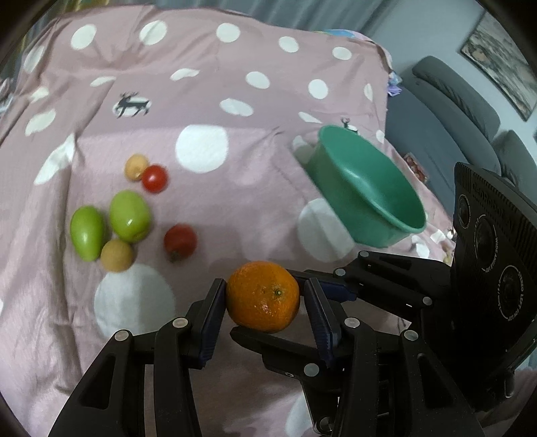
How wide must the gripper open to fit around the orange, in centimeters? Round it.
I'd put it at 4 cm.
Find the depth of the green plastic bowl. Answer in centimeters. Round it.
It's roughly 20 cm from the lens.
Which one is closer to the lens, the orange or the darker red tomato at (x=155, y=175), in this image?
The closer one is the orange.
